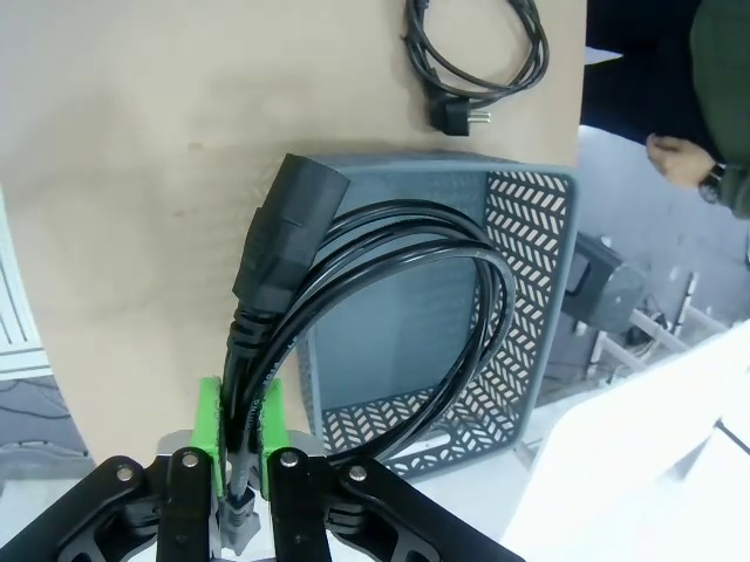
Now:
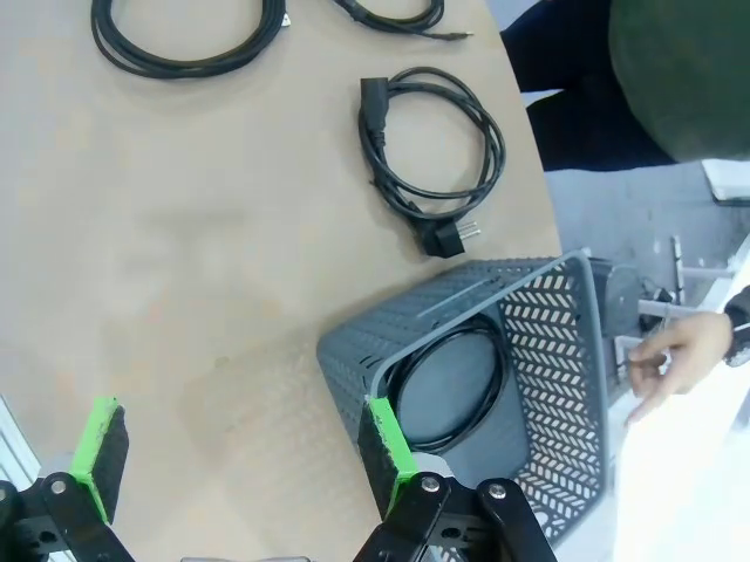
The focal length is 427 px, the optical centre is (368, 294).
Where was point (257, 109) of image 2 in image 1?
out of view
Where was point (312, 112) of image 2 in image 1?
out of view
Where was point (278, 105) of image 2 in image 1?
out of view
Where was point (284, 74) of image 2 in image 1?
out of view
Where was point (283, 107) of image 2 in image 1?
out of view
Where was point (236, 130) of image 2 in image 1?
out of view
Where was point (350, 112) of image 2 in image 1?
out of view
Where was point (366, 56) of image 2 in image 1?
out of view
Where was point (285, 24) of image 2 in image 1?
out of view
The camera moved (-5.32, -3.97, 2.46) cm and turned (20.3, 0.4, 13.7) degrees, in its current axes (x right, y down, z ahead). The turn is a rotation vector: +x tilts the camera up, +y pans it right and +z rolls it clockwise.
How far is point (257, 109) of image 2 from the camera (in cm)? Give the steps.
Same point in image 1: out of view, so can't triangulate
Depth ~ 33.3 cm
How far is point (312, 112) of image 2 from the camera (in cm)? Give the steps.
Same point in image 1: out of view, so can't triangulate
Depth ~ 33.6 cm
